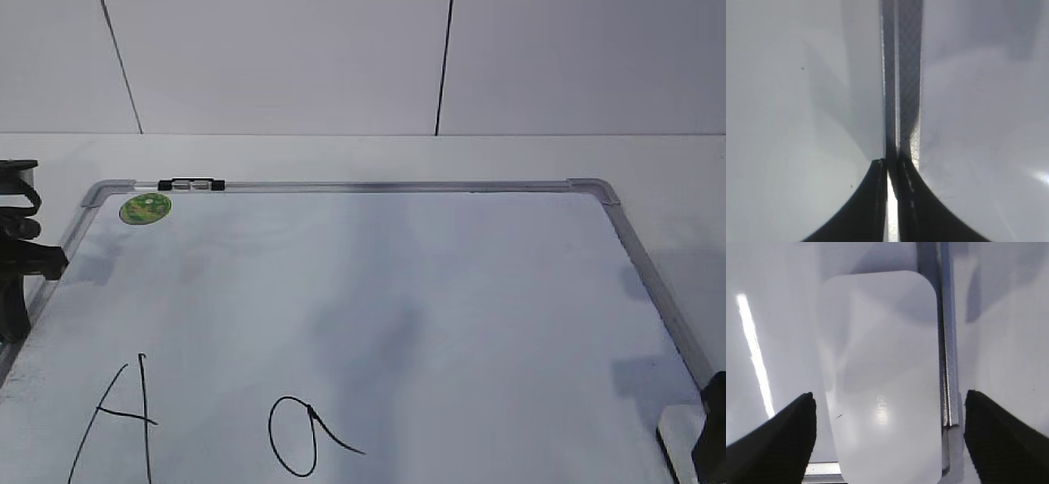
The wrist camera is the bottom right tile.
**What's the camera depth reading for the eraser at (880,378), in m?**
0.135 m

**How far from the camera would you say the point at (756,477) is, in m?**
0.071 m

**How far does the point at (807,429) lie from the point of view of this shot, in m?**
0.110 m

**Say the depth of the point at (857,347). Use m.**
0.132 m

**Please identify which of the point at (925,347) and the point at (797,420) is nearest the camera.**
the point at (797,420)

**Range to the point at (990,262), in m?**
0.149 m

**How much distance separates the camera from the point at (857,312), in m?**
0.129 m

